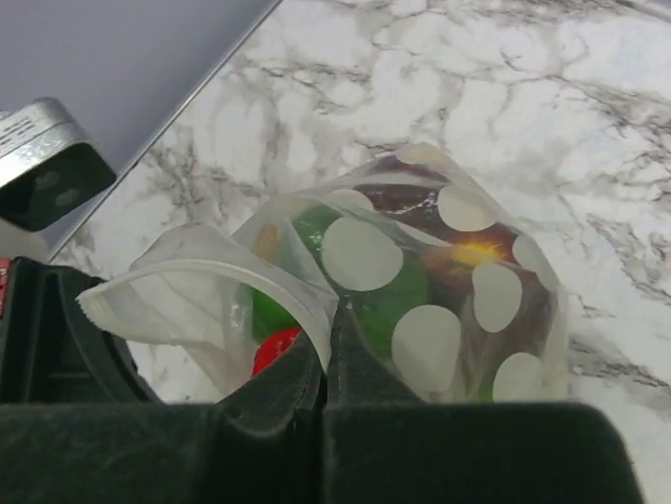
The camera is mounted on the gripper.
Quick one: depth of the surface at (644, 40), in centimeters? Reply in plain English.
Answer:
In camera coordinates, the surface at (644, 40) has a depth of 37.0 centimeters.
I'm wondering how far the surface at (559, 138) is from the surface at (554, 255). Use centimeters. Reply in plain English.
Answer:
Measured in 3D, the distance from the surface at (554, 255) to the surface at (559, 138) is 9.6 centimeters.
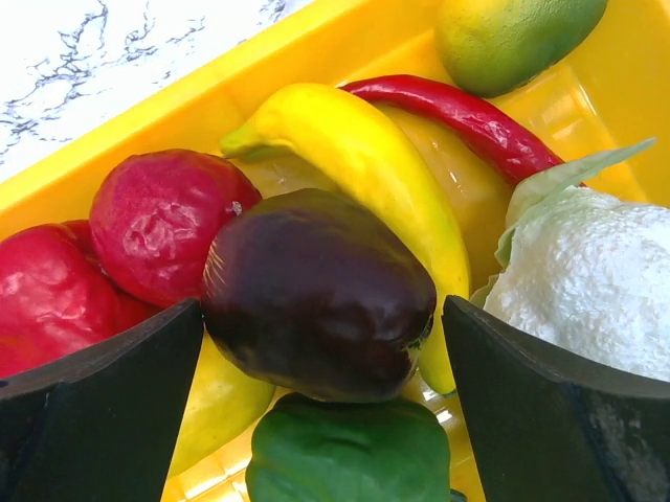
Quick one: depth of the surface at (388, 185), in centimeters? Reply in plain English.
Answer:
In camera coordinates, the surface at (388, 185) has a depth of 16.0 centimeters.
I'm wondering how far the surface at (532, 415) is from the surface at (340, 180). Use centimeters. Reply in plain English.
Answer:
Measured in 3D, the distance from the surface at (340, 180) to the surface at (532, 415) is 11.2 centimeters.
